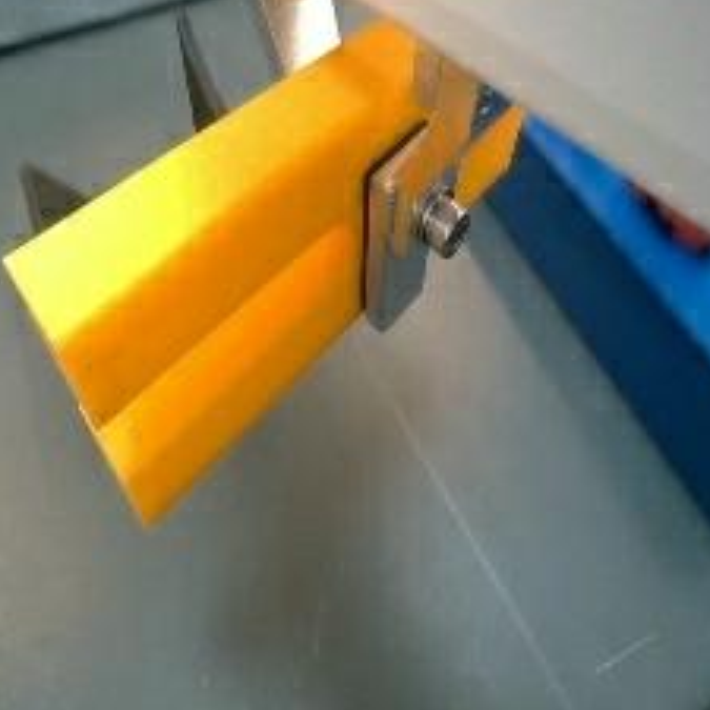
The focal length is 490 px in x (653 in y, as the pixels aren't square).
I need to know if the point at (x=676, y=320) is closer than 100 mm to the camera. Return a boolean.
false
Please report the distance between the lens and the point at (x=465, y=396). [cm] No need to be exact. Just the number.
25
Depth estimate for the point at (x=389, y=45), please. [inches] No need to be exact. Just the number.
5
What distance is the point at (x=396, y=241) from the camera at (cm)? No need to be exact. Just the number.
13
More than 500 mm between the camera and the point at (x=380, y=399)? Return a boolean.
false
